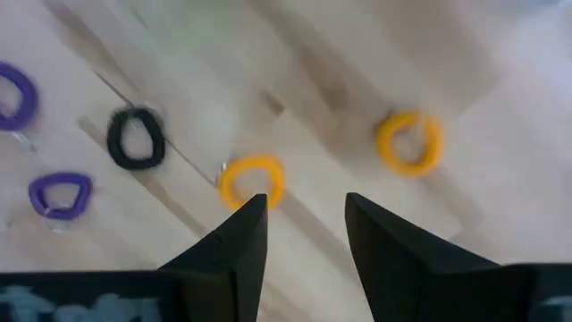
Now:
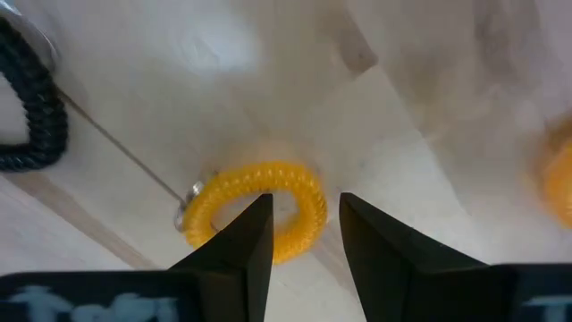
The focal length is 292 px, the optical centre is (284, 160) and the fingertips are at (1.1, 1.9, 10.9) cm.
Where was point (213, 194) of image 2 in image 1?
[231, 170]
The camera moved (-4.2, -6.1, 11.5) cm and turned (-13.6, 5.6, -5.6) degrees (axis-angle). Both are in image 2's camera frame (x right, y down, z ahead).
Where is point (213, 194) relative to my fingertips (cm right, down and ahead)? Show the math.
Match in image 1: (231, 170)
Lens distortion: small
Corrected for the turn = (231, 170) rotated by (13.6, -5.6, 5.6) degrees = (202, 92)
Disparity in y = 92 - 194 = -102 px
Pixels from centre = 92 - 160 = -68 px
Depth = (focal length * move down - pixels from centre * move ahead) / disparity = (292 * (-6.1) - (-68) * 11.5) / (-102) = (-1781.2 - (-782)) / (-102) = -999.2 / (-102) = 9.8 cm
Right of the camera = (x - centre x) * depth / focal length = (213 - 284) * 9.8 / 292 = -2.4 cm
Down from the camera = (y - centre y) * depth / focal length = (194 - 160) * 9.8 / 292 = 1.1 cm
Offset = (right, down, depth) - fingertips = (-2.4, 1.1, 9.8) - (1.1, 1.9, 10.9) = (-3.5, -0.8, -1.1) cm
Between the fingers? maybe
